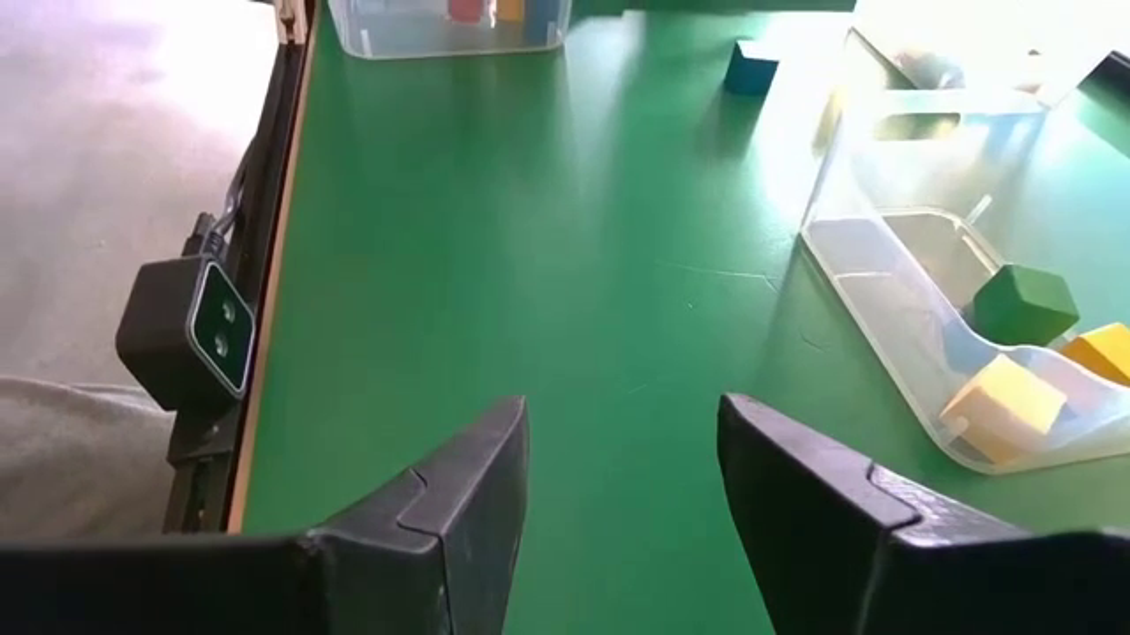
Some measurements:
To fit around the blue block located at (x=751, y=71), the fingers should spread 3.5 centimeters.
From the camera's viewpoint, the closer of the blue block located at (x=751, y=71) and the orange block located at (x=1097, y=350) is the orange block.
